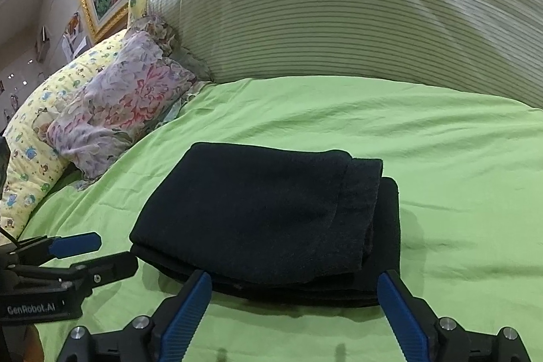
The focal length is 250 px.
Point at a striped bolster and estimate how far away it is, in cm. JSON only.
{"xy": [376, 15], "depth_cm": 34.8}
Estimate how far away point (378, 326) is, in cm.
18.1
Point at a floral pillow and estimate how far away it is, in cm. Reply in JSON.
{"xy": [124, 103], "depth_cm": 47.7}
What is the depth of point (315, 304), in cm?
20.5
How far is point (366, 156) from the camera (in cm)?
32.4
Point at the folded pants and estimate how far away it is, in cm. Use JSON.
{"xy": [256, 215], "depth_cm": 21.0}
